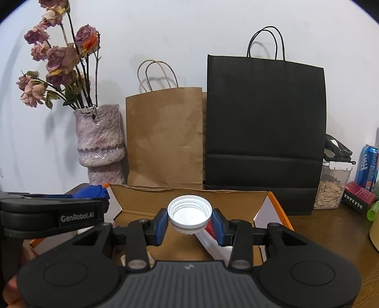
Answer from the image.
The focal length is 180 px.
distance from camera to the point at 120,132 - 42 centimeters
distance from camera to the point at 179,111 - 37 centimeters
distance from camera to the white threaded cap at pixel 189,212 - 14 centimeters
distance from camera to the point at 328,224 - 28 centimeters
